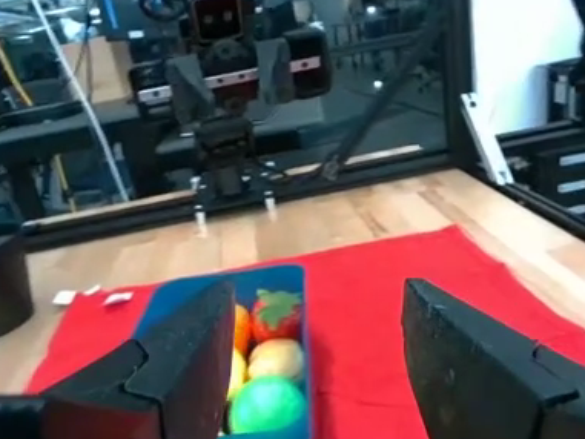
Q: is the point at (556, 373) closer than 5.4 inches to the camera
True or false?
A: True.
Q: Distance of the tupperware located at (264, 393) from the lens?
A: About 11.7 inches.
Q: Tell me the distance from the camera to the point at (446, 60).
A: About 28.7 inches.
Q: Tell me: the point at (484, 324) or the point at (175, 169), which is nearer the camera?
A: The point at (484, 324).
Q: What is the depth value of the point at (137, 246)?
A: About 27.6 inches.
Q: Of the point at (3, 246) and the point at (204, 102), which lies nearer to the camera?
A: The point at (204, 102).
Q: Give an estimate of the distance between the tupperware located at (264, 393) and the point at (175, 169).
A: About 32.3 inches.
